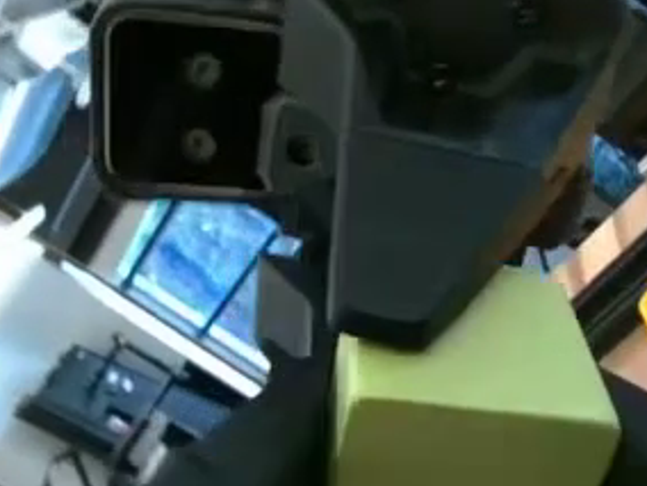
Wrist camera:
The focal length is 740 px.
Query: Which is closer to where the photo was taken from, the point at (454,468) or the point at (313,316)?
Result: The point at (454,468)
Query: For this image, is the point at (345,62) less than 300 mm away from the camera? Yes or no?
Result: Yes
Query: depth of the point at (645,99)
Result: 464 mm
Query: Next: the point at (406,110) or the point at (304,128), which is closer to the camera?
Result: The point at (406,110)
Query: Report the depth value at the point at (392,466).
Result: 81 mm
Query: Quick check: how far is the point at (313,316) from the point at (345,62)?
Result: 49 mm
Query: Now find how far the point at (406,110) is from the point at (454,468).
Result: 54 mm
